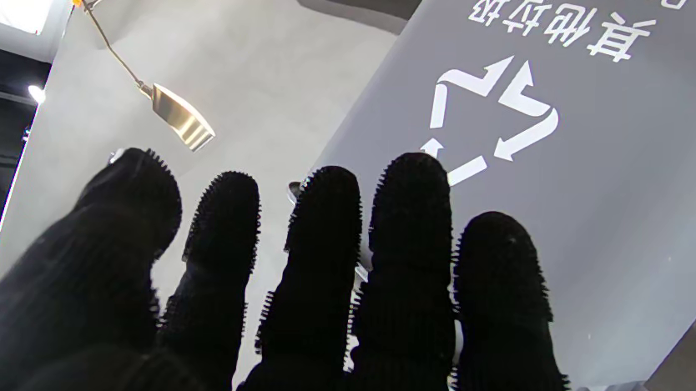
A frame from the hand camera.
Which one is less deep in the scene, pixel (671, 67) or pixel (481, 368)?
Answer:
Pixel (481, 368).
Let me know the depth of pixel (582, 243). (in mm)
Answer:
~226 mm.
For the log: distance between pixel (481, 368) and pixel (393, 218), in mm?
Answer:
~39 mm.
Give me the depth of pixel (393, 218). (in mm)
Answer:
~119 mm.
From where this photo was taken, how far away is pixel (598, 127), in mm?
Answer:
~231 mm.
